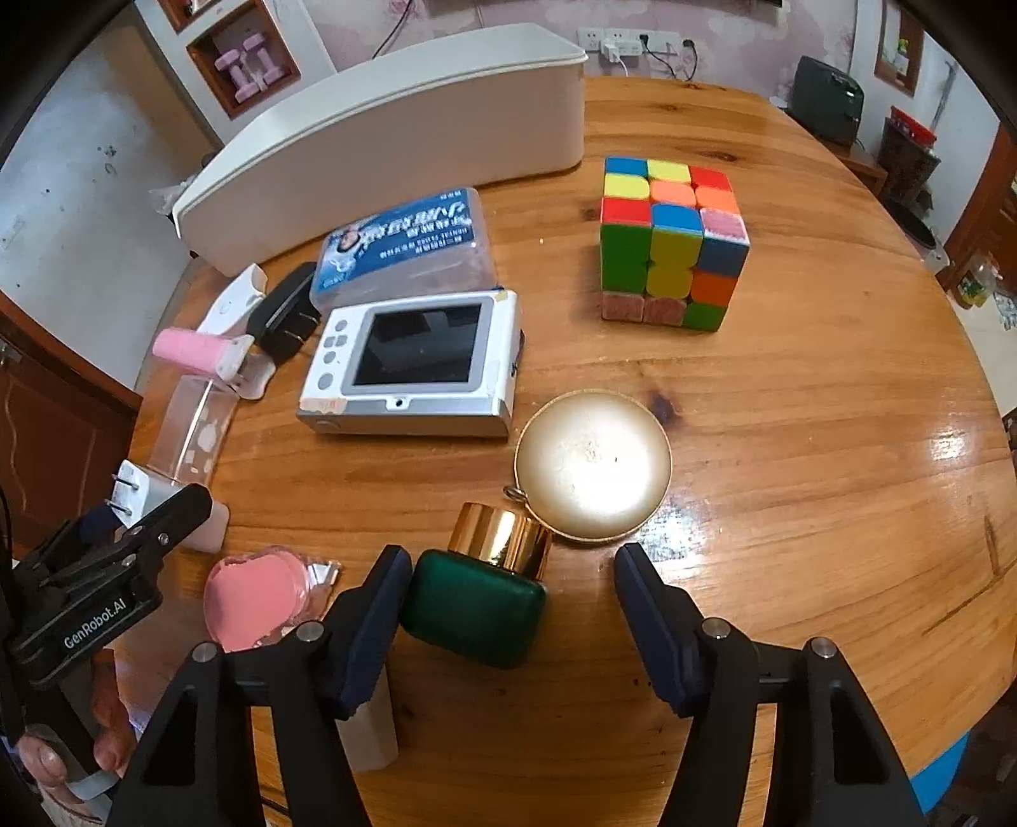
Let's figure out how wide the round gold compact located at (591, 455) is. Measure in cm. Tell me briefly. That'd be about 5.0cm.
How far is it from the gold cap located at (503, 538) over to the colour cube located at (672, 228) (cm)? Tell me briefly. They're about 11.1cm apart.
